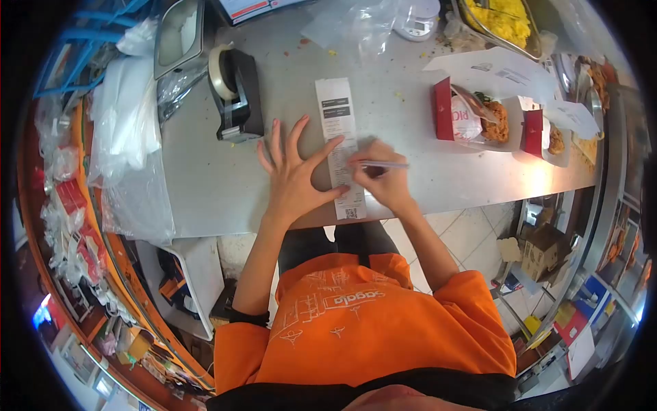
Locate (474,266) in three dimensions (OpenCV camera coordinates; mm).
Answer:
(1113, 485, 1381)

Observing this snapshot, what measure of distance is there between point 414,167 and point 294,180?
0.701 ft

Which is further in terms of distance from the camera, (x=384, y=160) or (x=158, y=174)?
(x=158, y=174)

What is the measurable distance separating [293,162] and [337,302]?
0.734 ft

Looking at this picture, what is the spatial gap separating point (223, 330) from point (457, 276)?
0.430m

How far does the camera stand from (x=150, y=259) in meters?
0.975

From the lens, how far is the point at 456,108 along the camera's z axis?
285 millimetres

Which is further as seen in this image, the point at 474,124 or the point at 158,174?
the point at 158,174

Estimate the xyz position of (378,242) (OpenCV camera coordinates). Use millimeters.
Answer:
(111, 96, 545)

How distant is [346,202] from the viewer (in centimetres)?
38.1

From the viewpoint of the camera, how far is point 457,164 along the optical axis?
0.365 m

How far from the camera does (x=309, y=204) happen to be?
342 mm

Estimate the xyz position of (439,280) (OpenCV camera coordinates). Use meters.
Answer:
(0.196, 0.140, 0.348)

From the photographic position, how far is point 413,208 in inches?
12.85

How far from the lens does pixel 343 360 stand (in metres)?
0.194

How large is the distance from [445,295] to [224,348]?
383 millimetres

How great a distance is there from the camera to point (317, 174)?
36.9 cm

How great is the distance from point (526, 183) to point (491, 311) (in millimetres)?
373

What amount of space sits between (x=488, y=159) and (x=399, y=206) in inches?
9.95

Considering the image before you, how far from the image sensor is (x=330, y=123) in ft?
1.102
